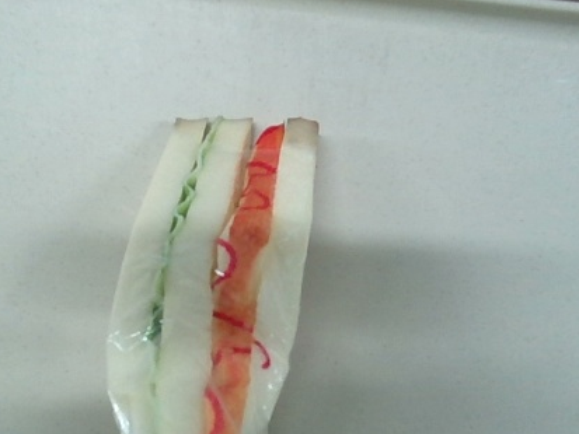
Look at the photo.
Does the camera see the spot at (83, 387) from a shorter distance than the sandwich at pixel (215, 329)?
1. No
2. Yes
1
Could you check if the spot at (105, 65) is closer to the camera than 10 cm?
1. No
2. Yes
1
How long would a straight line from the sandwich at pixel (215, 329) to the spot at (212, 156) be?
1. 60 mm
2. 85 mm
1
